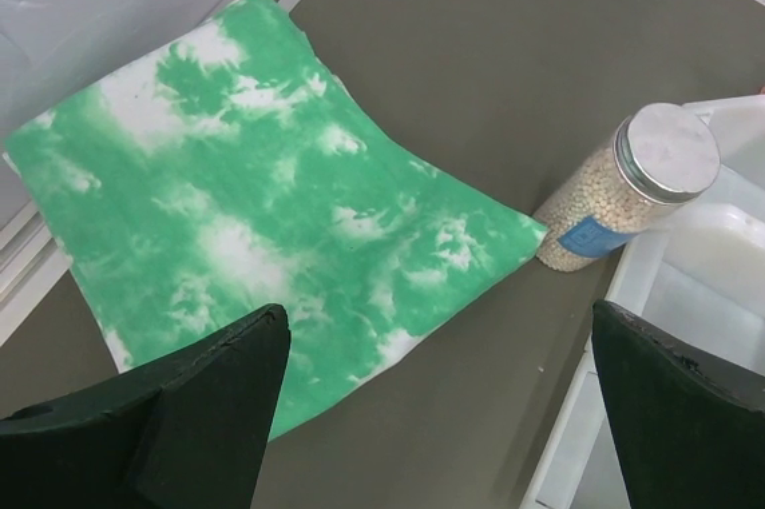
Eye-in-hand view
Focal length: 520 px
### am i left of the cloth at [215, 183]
nope

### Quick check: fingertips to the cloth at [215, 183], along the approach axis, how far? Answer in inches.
About 7 in.

